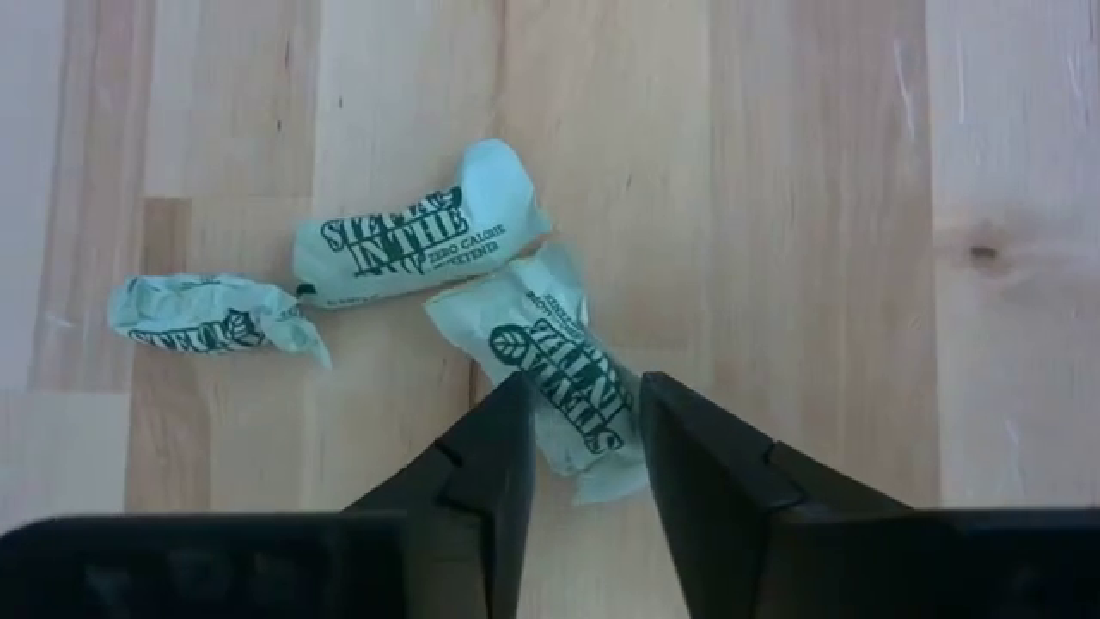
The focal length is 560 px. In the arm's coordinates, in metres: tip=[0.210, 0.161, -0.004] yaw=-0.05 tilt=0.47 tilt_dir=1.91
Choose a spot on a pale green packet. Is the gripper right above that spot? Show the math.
Pale green packet: at (513, 317)
Spot straight below the gripper: (600, 400)
Offset right in the image ≈ -0.017 m
Offset up in the image ≈ 0.016 m
Image right, in the arm's axes = (cos(yaw), sin(yaw)) = (cos(-0.05), sin(-0.05)) = (0.999, -0.050)
Image up, in the arm's axes = (-sin(yaw), cos(yaw)) = (0.050, 0.999)
Move = offset right * image right + offset up * image up = -0.017 * (0.999, -0.050) + 0.016 * (0.050, 0.999) = (-0.016, 0.017) m
Goal = tip + move = (0.210, 0.161) + (-0.016, 0.017) = (0.194, 0.178) m
Distance to move = sqrt((-0.016)^2 + 0.017^2) = 0.023 m
Lined up (within 0.02 m)? 0.023 >= 0.02, so no
